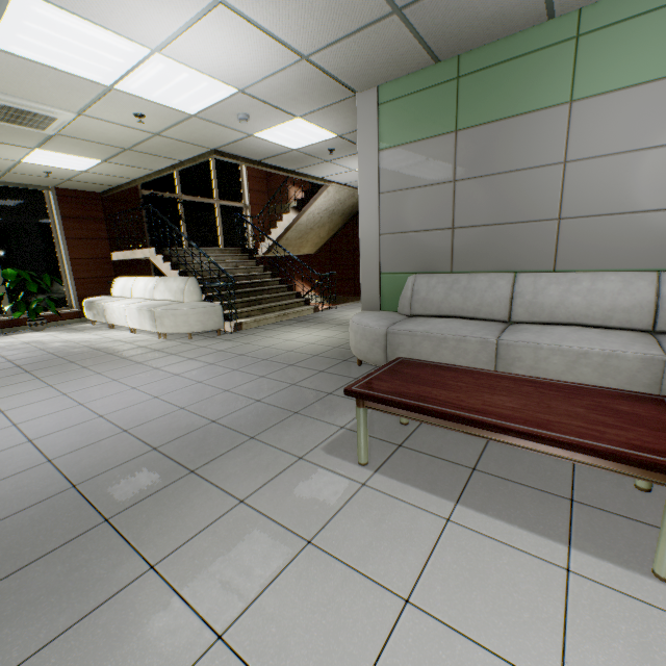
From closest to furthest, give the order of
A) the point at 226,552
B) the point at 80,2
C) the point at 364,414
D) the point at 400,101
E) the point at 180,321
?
the point at 226,552 < the point at 364,414 < the point at 80,2 < the point at 400,101 < the point at 180,321

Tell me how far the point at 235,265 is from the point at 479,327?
7158mm

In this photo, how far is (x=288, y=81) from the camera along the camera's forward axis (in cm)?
375

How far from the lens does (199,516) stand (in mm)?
1787

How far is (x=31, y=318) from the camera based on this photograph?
24.4 ft

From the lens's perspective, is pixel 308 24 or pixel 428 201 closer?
pixel 308 24

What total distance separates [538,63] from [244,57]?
109 inches

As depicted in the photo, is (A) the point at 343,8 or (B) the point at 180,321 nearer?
(A) the point at 343,8

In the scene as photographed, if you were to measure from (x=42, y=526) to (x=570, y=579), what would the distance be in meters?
2.55

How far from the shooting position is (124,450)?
2475mm

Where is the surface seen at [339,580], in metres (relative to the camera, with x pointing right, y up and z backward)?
(0.03, -1.04, -1.40)

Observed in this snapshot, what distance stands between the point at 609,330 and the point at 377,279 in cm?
248

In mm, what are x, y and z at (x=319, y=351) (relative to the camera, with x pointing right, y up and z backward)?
(-193, -270, -4930)

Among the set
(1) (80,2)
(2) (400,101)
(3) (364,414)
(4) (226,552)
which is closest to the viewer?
(4) (226,552)

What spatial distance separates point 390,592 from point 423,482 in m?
0.73

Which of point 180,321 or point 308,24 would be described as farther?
point 180,321

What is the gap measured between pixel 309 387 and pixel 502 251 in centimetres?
250

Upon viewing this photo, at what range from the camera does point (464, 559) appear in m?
1.47

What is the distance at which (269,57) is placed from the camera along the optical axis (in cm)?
329

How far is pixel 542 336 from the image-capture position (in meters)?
2.79

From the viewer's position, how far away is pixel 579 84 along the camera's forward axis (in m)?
2.92

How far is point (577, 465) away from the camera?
2074mm

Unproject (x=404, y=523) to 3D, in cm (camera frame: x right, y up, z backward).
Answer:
(36, -96, -168)
